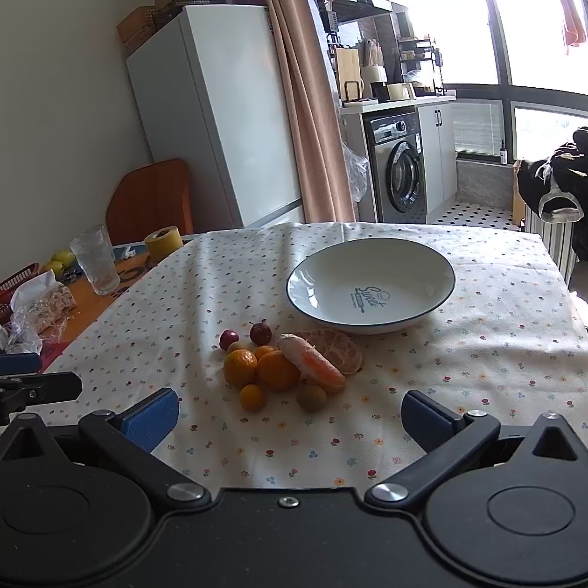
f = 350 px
[request] Suppose you list the objects from nearest to farthest relative to the camera. Is the greenish round fruit located at x=311, y=396 listed earlier than the yellow tape roll located at x=163, y=243?
[reply] yes
[request] If someone pokes the right side of the peeled citrus segment located at x=315, y=361 from the camera's perspective, does it slide closer or farther with respect to the yellow tape roll located at x=163, y=243?
[reply] closer
[request] Which side of the peeled citrus segment located at x=315, y=361, right or left, should a spoon go if it must sit between the peeled citrus segment located at x=315, y=361 and the yellow tape roll located at x=163, y=243 in the picture?
[reply] left
[request] Towing the yellow tape roll located at x=163, y=243 and the greenish round fruit located at x=311, y=396 away from the lens together, is the yellow tape roll located at x=163, y=243 the trailing one?
[reply] no
